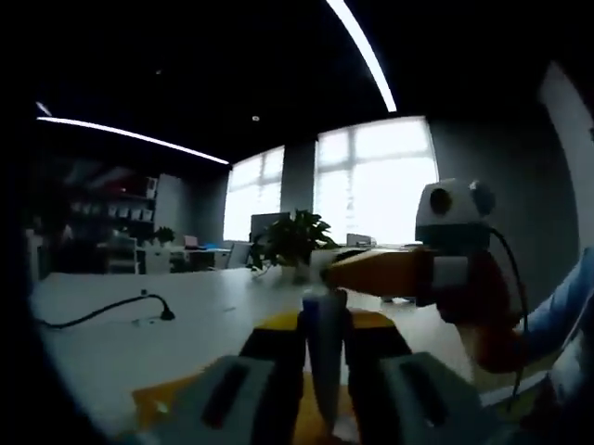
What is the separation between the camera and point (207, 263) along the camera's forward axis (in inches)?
113.79

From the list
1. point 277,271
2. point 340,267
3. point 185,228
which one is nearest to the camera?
point 340,267

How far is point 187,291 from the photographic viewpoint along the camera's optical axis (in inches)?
22.52

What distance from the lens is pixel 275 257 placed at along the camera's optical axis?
93.5 cm

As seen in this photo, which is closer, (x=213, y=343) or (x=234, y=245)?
(x=213, y=343)

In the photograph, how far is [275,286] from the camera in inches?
32.67

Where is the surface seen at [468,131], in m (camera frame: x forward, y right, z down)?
(1.717, 1.942, -1.258)

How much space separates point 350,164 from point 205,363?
9.072 ft

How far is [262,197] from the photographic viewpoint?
11.386ft

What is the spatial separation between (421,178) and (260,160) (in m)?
2.920

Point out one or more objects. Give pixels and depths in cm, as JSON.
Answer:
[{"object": "potted plant", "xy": [292, 243], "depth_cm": 95.0}]

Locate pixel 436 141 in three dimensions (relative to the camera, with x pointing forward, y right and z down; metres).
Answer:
(1.978, 1.524, -1.117)

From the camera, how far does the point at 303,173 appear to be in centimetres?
299.8

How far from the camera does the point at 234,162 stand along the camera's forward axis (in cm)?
400.1

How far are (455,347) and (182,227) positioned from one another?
545.1 cm

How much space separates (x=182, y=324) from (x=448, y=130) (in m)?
2.948

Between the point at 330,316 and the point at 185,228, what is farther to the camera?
the point at 185,228

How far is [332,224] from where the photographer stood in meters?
2.740
